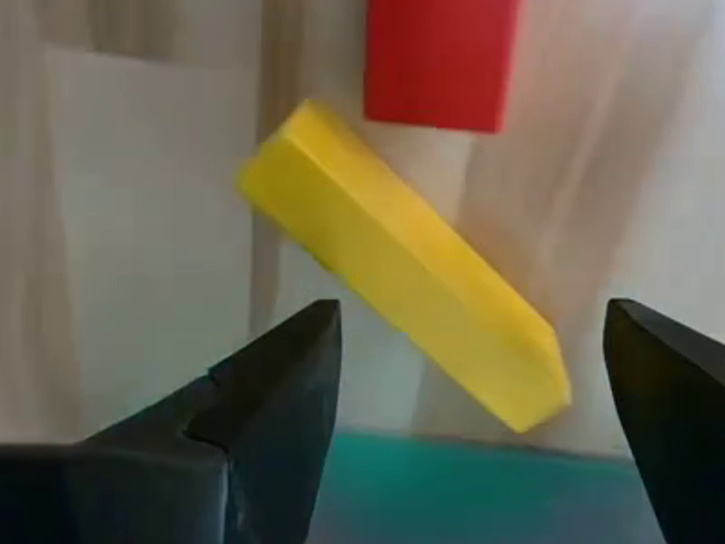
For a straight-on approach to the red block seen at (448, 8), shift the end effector 5mm to the left and 55mm up.
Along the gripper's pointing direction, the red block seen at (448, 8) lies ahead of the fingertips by 6mm.
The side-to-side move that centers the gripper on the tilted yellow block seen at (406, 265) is 12mm to the left.
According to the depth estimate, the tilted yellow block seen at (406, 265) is 105mm from the camera.
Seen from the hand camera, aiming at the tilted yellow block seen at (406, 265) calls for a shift up.
